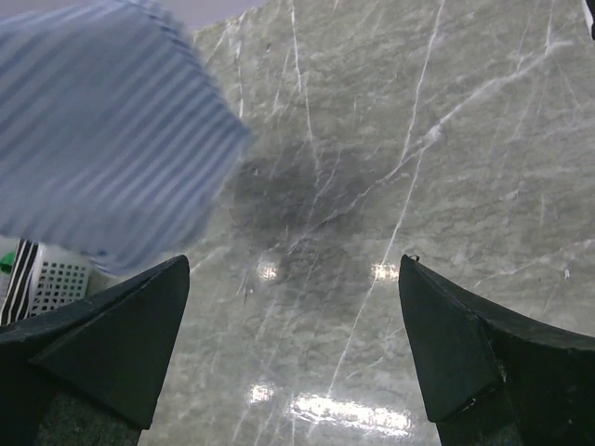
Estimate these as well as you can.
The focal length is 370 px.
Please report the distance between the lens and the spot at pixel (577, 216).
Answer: 32 centimeters
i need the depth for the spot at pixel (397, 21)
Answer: 45 centimeters
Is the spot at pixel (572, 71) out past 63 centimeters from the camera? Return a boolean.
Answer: false
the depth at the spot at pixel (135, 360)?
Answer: 10 centimeters
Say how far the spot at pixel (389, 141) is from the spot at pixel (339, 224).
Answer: 11 centimeters
